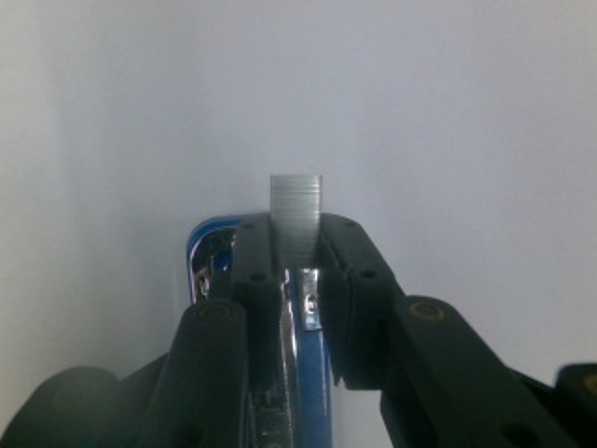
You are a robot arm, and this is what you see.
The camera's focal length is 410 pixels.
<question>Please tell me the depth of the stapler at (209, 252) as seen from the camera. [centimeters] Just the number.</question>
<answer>16.2</answer>
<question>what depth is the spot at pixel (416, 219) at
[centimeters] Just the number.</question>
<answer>18.7</answer>
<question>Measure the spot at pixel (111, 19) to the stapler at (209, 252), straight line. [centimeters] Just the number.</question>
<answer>11.3</answer>
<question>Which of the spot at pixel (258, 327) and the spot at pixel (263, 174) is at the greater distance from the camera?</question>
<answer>spot at pixel (263, 174)</answer>
